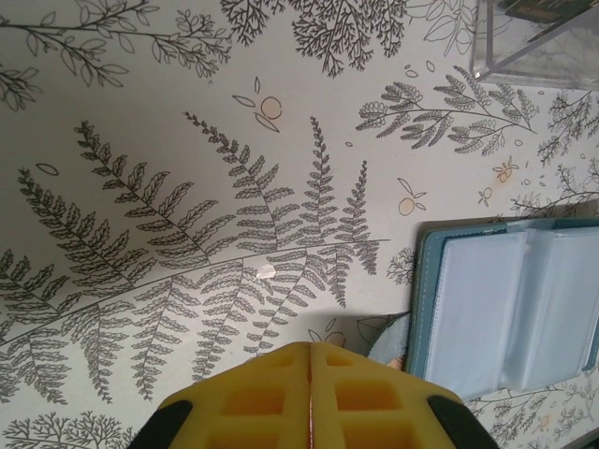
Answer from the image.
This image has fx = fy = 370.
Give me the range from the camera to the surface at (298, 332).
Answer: 15cm from the camera.
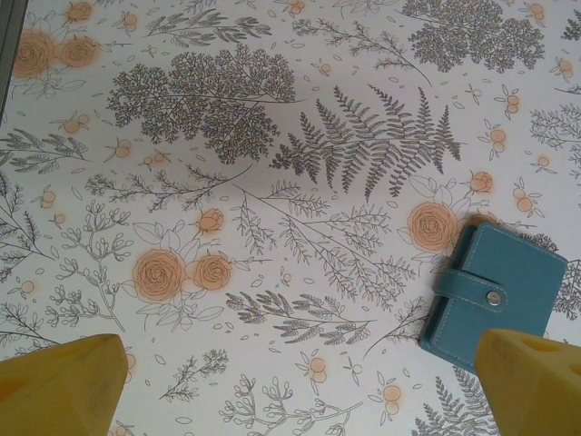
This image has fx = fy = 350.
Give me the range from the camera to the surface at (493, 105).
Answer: 30cm from the camera.
